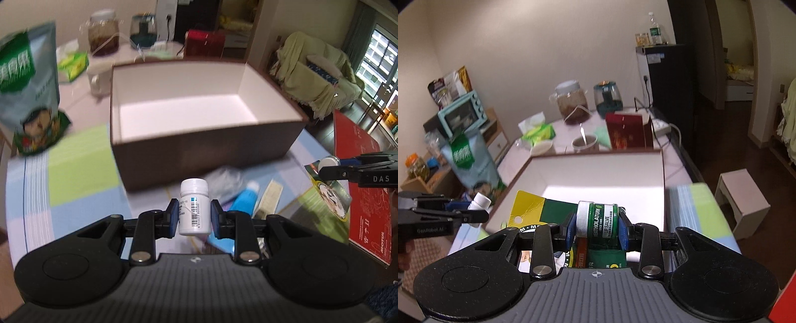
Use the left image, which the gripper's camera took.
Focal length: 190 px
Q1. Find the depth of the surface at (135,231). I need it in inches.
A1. 3.1

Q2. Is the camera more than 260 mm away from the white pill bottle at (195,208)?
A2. No

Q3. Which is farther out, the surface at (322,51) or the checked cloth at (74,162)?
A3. surface at (322,51)

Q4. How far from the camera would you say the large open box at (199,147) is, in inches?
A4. 10.2

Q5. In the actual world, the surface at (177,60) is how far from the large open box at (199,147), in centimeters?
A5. 24.5

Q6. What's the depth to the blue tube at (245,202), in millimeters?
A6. 271

